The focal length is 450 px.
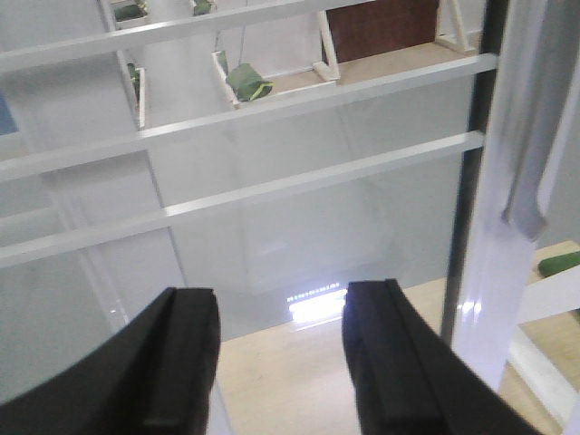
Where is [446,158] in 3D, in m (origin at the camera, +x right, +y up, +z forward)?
(0.158, 0.038, 0.418)

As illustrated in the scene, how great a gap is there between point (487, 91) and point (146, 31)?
28.3 centimetres

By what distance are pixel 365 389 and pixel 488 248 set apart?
0.405m

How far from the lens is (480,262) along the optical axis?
1.524 feet

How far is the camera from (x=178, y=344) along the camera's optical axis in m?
0.094

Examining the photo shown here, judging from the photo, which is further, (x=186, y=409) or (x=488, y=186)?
(x=488, y=186)

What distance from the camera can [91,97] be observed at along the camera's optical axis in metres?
0.309

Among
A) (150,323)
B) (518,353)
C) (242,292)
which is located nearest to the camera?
(150,323)

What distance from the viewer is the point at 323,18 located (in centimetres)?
35.3

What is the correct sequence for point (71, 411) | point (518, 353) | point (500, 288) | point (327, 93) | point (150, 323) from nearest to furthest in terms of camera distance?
point (71, 411) → point (150, 323) → point (327, 93) → point (500, 288) → point (518, 353)

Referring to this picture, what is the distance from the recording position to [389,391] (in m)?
0.076

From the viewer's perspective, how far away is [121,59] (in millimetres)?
334

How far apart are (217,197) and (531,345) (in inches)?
41.62

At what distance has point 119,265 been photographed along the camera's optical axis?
14.23 inches

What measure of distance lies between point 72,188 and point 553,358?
119.7 cm

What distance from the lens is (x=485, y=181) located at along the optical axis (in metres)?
0.416

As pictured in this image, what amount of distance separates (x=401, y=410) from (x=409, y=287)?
0.468m

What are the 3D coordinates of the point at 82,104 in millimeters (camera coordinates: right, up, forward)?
(-133, 64, 305)

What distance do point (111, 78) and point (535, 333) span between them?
1227 mm

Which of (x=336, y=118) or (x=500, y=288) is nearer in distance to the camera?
(x=336, y=118)

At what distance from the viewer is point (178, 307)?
0.348ft

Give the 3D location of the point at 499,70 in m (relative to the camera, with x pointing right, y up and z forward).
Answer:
(0.184, 0.107, 0.369)

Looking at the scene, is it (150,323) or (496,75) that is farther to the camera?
(496,75)
